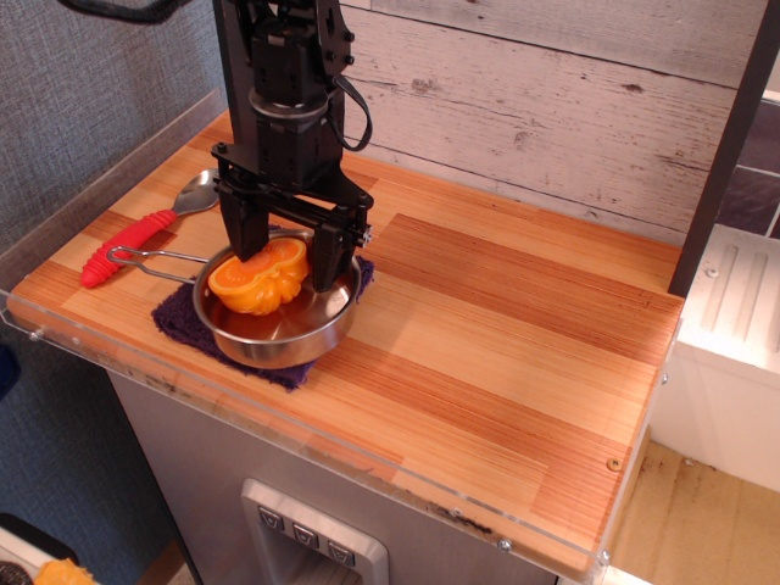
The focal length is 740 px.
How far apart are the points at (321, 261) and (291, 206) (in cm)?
3.5
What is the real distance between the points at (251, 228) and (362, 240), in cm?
7.9
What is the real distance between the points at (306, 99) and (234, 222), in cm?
9.7
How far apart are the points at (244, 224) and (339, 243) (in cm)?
6.8
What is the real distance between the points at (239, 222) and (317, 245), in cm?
5.5
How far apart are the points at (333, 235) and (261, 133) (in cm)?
6.5
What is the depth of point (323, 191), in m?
0.40
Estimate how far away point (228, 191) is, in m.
0.42
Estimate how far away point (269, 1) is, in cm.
33.6
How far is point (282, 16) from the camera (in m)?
0.37
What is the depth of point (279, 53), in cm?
35.6
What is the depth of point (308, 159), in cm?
39.4
